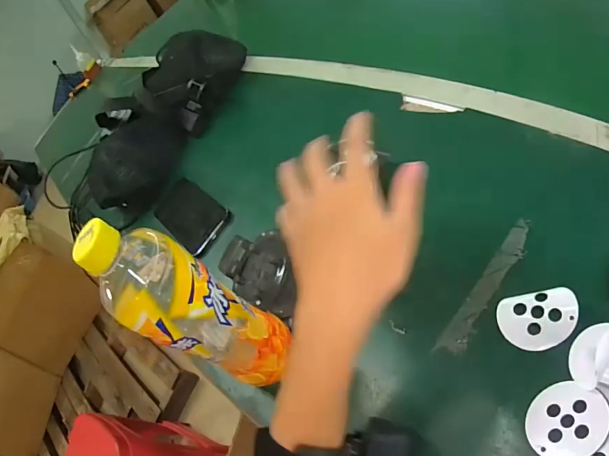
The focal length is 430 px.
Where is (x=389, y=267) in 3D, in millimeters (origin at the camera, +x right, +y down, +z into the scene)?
(50, 23, 249)

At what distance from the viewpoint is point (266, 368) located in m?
0.349

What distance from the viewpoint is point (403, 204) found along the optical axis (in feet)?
0.892

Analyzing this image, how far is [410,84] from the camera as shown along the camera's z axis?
50.9 cm

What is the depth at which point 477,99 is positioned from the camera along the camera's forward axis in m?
0.446

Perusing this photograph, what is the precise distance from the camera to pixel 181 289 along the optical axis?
0.266 meters

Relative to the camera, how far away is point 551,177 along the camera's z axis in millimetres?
352

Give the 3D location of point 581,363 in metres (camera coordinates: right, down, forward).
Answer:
(0.195, 0.097, 0.249)

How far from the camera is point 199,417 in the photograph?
50.71 inches

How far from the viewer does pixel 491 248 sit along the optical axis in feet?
1.118

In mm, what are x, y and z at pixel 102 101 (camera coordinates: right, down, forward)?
(-400, -241, 730)

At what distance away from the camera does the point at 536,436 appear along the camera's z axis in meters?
0.238
